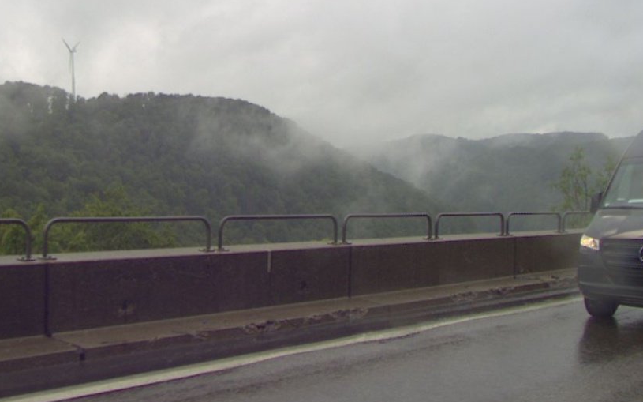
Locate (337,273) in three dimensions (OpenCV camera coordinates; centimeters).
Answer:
(18, 95, 1095)

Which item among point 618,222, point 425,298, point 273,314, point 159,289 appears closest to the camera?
point 159,289

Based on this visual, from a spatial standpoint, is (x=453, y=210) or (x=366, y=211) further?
(x=453, y=210)

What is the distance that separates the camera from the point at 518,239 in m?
15.2

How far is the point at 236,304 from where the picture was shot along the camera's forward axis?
9.39 metres

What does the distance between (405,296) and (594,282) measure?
2.31 meters

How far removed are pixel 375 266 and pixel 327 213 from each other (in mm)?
1220

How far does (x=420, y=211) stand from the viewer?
1302 cm

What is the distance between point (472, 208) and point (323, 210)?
4.28 metres

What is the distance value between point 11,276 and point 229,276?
293 cm

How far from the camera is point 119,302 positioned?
8.02m

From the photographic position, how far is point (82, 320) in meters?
7.64

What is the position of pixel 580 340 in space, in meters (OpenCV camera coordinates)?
(2.63, 1.40, 9.00)

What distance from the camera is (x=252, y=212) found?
9.81 meters

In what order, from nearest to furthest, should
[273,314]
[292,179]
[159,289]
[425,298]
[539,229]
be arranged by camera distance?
1. [159,289]
2. [273,314]
3. [292,179]
4. [425,298]
5. [539,229]

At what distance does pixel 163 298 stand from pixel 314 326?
74.0 inches

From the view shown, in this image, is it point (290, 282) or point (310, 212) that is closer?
point (290, 282)

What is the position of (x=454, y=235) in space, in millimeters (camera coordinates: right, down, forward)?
(2065, 534, 13472)

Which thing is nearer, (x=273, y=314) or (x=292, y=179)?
(x=273, y=314)

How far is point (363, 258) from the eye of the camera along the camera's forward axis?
11.5 meters

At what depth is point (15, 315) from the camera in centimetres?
702

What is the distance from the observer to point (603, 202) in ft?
37.8

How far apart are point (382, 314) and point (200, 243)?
2574 mm
